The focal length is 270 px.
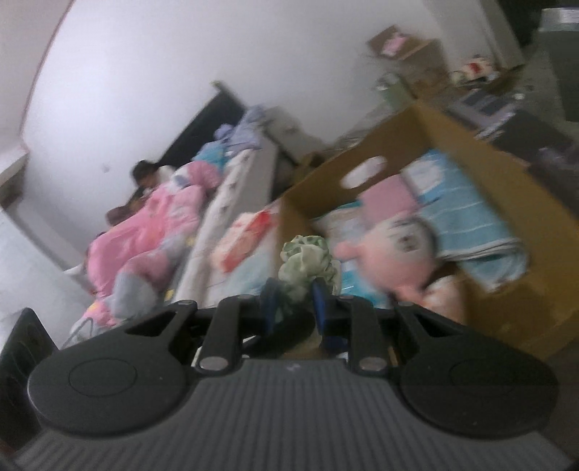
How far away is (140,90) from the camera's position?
1.759 metres

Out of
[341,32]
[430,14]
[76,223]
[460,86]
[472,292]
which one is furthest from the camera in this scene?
[76,223]

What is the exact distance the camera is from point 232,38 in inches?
60.82

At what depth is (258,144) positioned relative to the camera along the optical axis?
59.83 inches

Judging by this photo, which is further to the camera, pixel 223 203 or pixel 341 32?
pixel 341 32

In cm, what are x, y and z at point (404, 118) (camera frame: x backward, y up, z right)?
(-37.7, 16.3, 17.4)

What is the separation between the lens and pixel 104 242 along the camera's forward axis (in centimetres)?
113.9

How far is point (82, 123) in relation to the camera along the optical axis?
1892 mm

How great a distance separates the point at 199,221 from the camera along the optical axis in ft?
3.753

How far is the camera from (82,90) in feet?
5.540

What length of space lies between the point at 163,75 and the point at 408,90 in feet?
5.821

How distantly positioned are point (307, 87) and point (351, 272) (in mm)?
1772

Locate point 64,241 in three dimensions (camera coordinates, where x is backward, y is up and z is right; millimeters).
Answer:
(-2899, -269, -3358)

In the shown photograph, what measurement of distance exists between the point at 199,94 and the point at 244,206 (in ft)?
4.013

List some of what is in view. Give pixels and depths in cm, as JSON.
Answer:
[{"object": "cardboard box", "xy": [513, 170], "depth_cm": 16.4}, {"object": "pink plush toy", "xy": [394, 250], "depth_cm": 27.5}, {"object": "folded blue striped towel", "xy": [474, 224], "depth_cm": 24.6}]

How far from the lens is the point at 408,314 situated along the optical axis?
0.078 meters

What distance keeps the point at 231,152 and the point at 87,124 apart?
1.684 m
